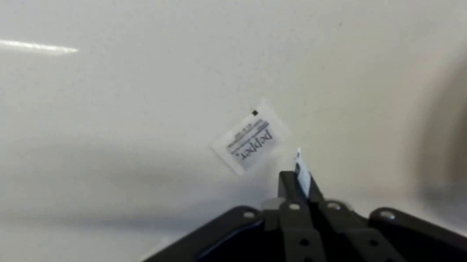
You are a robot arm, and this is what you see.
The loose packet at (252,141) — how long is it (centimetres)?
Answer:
I'd put the loose packet at (252,141) at 4.1 cm.
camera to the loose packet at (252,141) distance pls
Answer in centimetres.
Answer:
It's 18.4 cm away.
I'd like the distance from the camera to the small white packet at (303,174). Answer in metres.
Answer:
0.160 m or so.
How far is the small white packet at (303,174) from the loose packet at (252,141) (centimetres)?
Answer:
My estimate is 3.8 cm.
